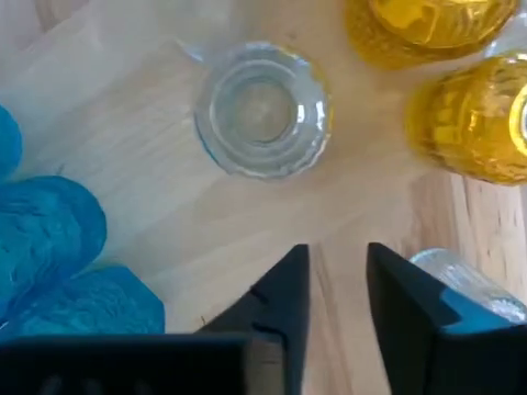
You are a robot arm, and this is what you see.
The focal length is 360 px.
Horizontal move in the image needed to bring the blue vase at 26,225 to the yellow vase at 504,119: right.
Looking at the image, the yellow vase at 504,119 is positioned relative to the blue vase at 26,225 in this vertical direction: up.
